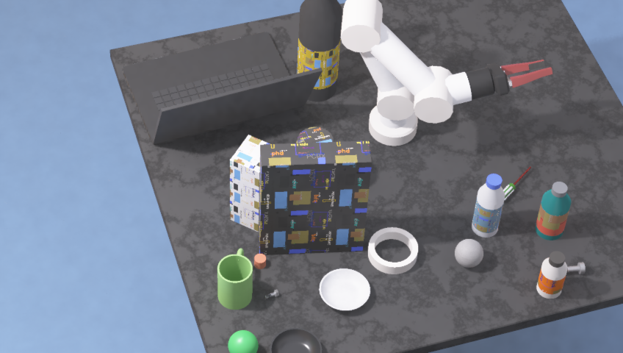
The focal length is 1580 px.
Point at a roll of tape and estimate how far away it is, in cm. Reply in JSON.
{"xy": [395, 235], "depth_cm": 318.3}
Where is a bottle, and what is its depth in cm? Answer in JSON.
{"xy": [488, 207], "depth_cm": 313.0}
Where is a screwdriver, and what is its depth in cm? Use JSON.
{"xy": [512, 186], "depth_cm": 327.0}
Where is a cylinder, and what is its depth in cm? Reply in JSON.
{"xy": [260, 261], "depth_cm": 312.0}
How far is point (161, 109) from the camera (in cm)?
312.1
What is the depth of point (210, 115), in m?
3.246
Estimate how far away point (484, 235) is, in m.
3.200
